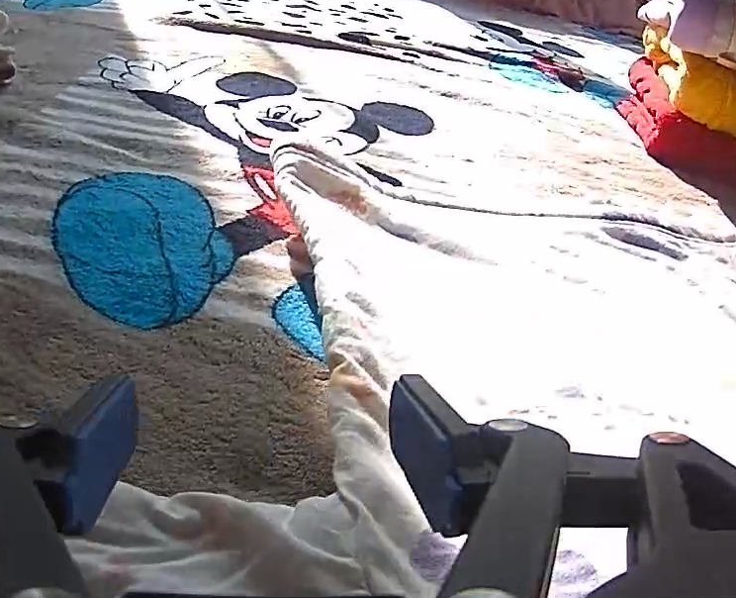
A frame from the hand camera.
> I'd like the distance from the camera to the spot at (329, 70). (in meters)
About 0.587 m.
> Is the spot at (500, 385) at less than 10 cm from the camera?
Nope
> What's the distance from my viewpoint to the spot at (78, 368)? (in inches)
Somewhere near 8.8 in.
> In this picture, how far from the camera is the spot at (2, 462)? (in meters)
Maybe 0.084 m.
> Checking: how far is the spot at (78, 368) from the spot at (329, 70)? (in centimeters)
Somewhere around 42.4 cm.
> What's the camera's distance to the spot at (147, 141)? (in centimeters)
I'd estimate 38.9 cm.
